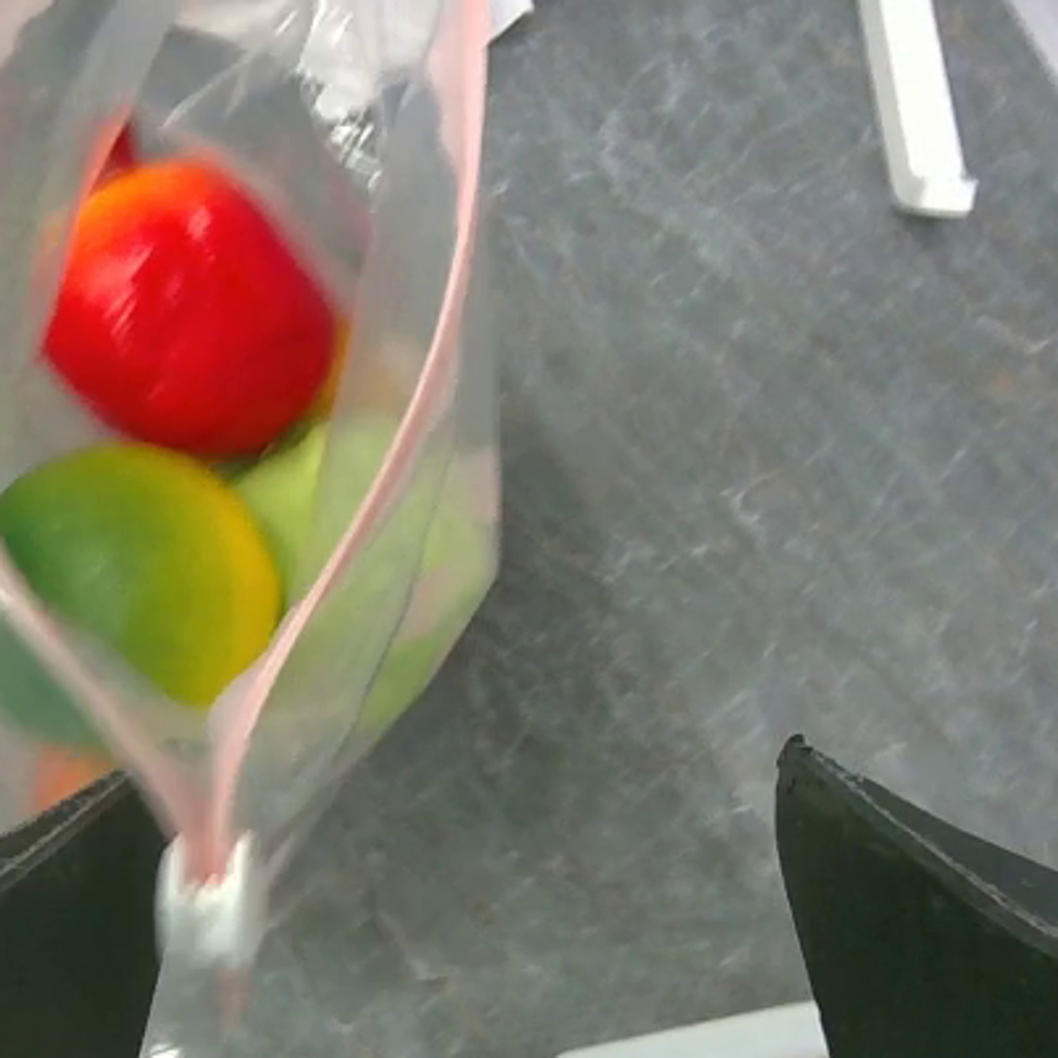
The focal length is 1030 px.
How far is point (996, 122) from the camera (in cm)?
55.0
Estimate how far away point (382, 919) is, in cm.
40.6
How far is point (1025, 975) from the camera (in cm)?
8.1
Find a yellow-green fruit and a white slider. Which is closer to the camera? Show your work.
Yellow-green fruit: at (164, 577), depth: about 21.4 cm
White slider: at (925, 80), depth: about 51.9 cm
Compare the depths: 21.4 < 51.9
Answer: yellow-green fruit
